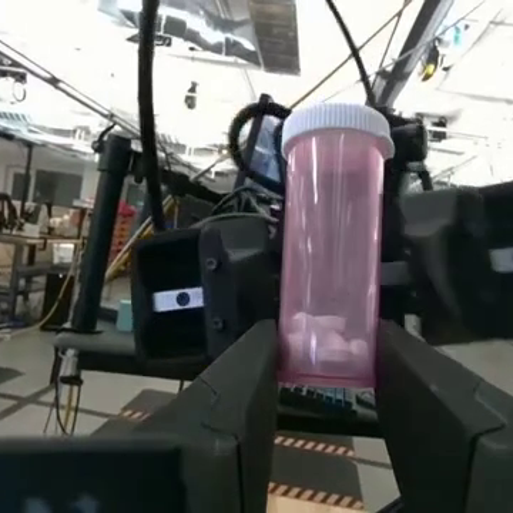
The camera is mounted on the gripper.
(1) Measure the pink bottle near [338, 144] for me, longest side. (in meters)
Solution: 0.061 m
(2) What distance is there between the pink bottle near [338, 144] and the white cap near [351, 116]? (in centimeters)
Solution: 0.7 cm
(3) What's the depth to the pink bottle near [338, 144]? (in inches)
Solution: 4.0 in
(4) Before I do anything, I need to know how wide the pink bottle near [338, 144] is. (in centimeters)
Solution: 2.1 cm
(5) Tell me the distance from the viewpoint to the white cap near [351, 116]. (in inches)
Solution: 4.0 in
